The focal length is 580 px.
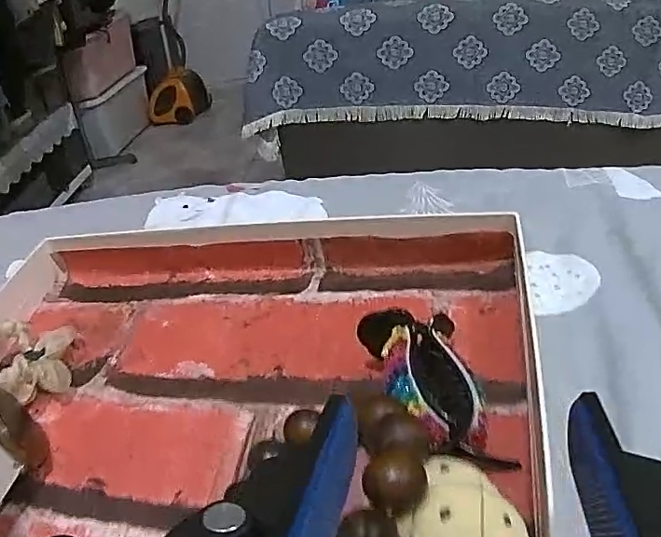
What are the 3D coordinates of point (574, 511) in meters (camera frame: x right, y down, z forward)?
(0.087, 0.092, 0.187)

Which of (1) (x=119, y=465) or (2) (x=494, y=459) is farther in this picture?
(1) (x=119, y=465)

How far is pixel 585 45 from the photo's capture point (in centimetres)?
122.0

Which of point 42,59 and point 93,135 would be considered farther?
point 93,135

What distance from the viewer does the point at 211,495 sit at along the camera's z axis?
23.1 centimetres

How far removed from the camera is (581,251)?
1.030 ft

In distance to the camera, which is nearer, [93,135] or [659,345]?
[659,345]

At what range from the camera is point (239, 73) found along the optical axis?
3389 millimetres

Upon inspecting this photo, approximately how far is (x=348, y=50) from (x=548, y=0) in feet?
1.633

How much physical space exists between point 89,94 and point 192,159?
660 mm

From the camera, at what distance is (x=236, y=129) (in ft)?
9.145

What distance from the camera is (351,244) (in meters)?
0.338

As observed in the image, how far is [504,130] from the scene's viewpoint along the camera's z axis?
1368 millimetres

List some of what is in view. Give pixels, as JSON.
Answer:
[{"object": "glossy wooden bead bracelet", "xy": [385, 458]}, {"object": "box", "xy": [531, 419]}, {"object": "white cardboard tray", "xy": [540, 345]}]

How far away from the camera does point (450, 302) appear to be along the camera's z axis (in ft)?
0.998

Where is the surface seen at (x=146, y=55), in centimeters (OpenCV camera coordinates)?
(-108.6, -117.7, 300.4)

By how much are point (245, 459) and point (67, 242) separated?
23.2 centimetres

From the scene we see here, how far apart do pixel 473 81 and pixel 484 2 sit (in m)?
0.199
